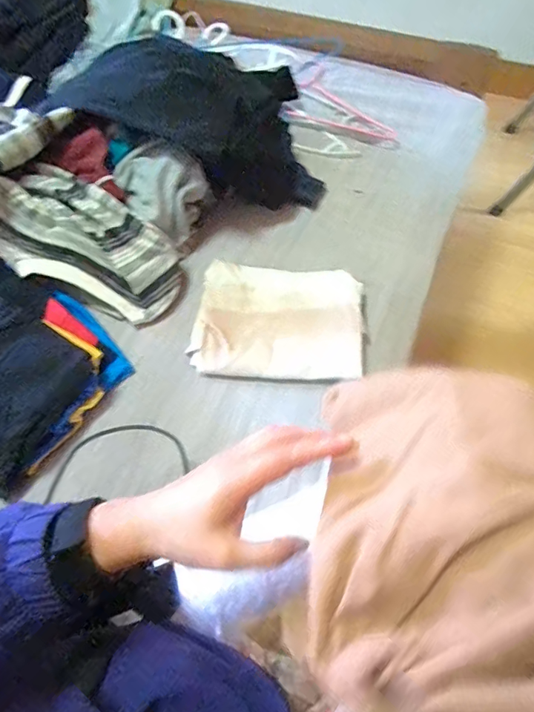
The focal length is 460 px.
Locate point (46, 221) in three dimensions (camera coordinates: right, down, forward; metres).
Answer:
(-0.323, -0.197, 0.669)

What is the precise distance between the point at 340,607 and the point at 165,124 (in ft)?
2.287

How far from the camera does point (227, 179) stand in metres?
0.761

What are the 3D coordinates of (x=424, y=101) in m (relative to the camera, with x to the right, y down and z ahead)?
(0.331, -0.536, 0.962)

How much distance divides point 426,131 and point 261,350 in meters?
0.620

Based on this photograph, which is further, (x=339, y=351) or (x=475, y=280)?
(x=475, y=280)

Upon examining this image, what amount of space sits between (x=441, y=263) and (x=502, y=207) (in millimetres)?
250

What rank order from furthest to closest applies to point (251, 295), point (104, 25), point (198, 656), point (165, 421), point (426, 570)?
point (104, 25)
point (251, 295)
point (165, 421)
point (198, 656)
point (426, 570)

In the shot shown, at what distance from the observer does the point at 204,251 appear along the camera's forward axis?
30.59 inches

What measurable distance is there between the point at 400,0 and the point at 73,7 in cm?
141.2

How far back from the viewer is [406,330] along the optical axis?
28.19 inches

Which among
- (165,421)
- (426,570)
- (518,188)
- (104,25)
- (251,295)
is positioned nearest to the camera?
(426,570)

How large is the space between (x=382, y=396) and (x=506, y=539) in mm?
127

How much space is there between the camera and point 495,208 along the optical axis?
4.290 feet

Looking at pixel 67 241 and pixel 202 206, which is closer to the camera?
pixel 67 241

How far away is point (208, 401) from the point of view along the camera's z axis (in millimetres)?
656

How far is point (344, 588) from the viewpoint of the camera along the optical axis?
234 mm

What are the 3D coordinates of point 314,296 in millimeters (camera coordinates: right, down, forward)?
(74, -93, 710)

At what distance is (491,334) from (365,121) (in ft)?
1.996

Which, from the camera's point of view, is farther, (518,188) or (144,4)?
(518,188)

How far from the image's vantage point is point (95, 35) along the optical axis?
3.354ft

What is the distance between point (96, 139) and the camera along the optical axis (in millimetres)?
692

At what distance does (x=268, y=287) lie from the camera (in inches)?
28.35
